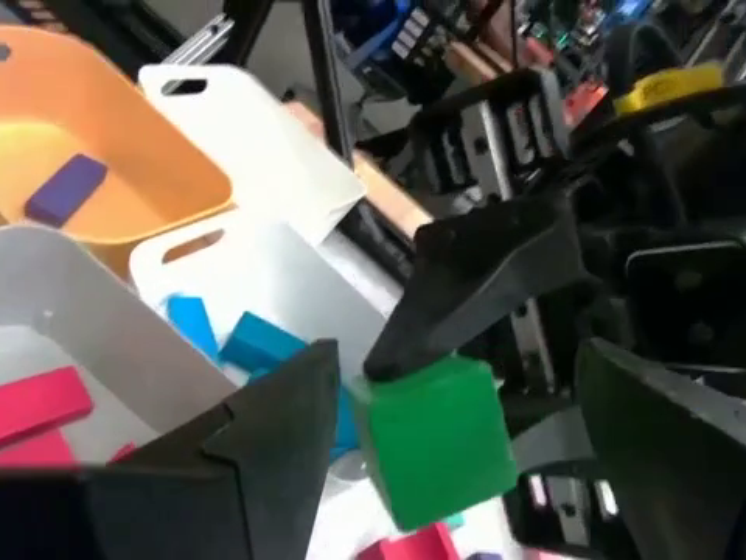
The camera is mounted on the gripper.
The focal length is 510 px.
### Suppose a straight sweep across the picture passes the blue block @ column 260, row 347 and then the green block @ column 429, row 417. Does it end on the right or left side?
right

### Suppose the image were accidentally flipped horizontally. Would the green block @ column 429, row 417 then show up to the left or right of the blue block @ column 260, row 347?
left

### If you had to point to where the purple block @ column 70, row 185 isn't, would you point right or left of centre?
right

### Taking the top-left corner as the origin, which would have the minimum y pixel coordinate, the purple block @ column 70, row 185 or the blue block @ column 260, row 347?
the purple block

